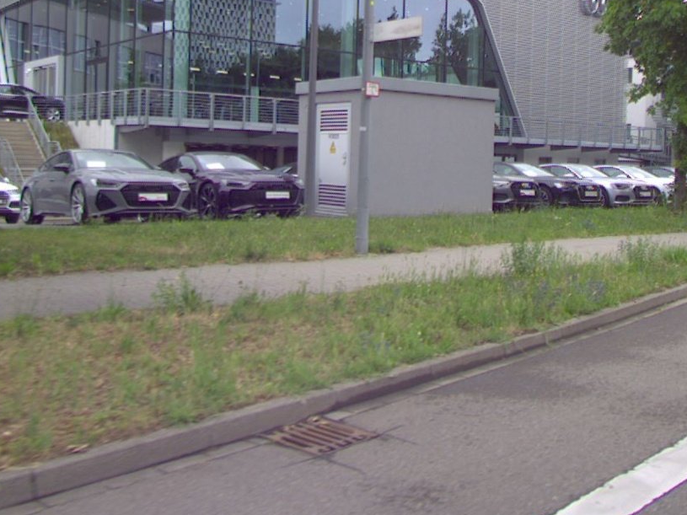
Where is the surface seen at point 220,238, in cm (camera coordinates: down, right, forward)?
(-26, -173, 1176)

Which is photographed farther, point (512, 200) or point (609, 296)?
point (512, 200)

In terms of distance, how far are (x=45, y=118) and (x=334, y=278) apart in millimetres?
27600

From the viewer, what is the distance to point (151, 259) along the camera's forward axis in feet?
32.6

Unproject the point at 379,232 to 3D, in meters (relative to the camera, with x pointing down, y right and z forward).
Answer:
(-0.40, 0.57, 13.32)

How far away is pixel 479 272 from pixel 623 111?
4255 cm

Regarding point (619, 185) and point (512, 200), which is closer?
point (512, 200)

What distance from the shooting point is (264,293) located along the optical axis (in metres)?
7.72

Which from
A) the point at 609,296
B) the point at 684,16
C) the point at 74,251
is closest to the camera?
the point at 609,296

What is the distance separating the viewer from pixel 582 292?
27.1 feet

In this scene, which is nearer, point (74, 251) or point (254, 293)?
point (254, 293)

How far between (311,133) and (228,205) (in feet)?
11.2

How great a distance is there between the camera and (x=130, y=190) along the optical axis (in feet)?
45.6

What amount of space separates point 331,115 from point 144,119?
13.3 meters

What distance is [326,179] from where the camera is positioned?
17.5 metres

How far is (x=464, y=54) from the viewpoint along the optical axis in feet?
212

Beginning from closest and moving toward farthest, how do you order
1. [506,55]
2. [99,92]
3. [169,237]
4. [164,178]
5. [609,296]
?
[609,296]
[169,237]
[164,178]
[99,92]
[506,55]

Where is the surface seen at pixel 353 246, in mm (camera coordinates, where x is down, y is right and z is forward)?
(-156, 139, 11726)

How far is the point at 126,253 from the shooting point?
1030cm

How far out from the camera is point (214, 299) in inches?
320

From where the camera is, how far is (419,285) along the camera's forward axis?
8.73 meters

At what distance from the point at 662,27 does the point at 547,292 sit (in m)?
11.2

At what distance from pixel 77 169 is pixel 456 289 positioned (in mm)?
8747
